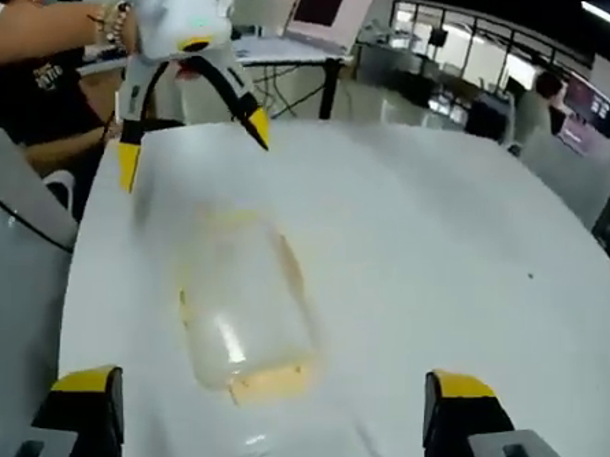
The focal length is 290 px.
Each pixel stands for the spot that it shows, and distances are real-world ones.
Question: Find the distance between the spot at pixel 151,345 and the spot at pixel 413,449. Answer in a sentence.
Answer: The 3D distance between the spot at pixel 151,345 and the spot at pixel 413,449 comes to 22.8 cm.

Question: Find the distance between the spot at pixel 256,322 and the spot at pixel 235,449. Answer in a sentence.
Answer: The 3D distance between the spot at pixel 256,322 and the spot at pixel 235,449 comes to 10.8 cm.

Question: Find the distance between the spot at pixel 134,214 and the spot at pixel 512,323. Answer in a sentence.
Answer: The 3D distance between the spot at pixel 134,214 and the spot at pixel 512,323 comes to 47.9 cm.

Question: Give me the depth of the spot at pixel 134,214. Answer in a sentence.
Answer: From the lens, the spot at pixel 134,214 is about 30.6 cm away.

